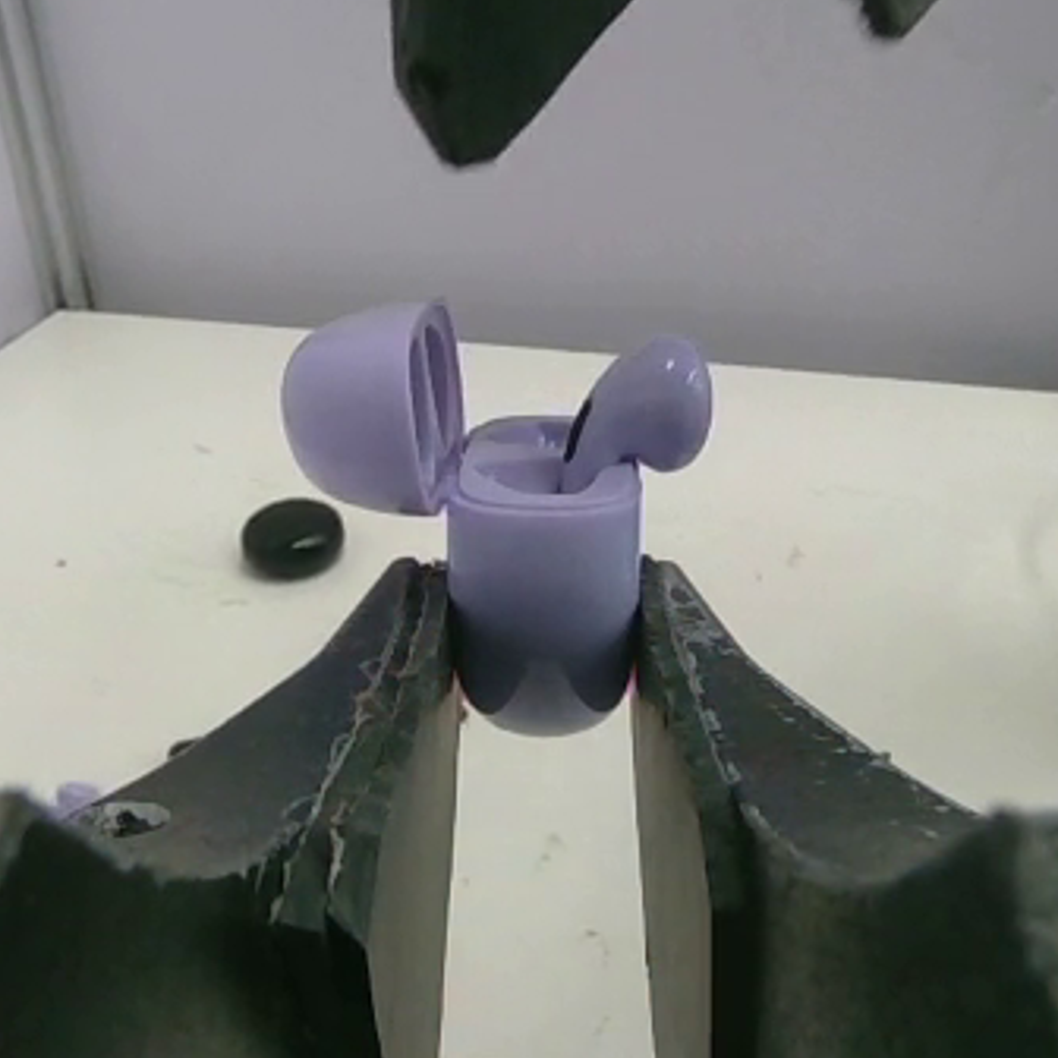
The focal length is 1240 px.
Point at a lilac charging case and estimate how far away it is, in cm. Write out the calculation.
Location: (540, 555)
Edges: (358, 315), (627, 684)
Apparent span = √((627 - 358)² + (684 - 315)²) = 457 px
Physical span ≈ 4.8 cm
Depth = focal length · physical span / apparent span = 1240 · 4.8 / 457 = 13.0 cm
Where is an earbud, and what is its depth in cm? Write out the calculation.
Location: (647, 414)
Edges: (572, 426), (709, 393)
Apparent span = √((709 - 572)² + (426 - 393)²) = 141 px
Physical span ≈ 1.6 cm
Depth = focal length · physical span / apparent span = 1240 · 1.6 / 141 = 14.1 cm
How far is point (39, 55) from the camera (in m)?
0.833
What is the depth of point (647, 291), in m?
0.812
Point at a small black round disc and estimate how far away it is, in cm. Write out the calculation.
Location: (288, 536)
Edges: (244, 538), (341, 538)
Apparent span = 341 - 244 = 97 px
Physical span ≈ 4.6 cm
Depth = focal length · physical span / apparent span = 1240 · 4.6 / 97 = 58.8 cm
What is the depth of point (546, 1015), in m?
0.379
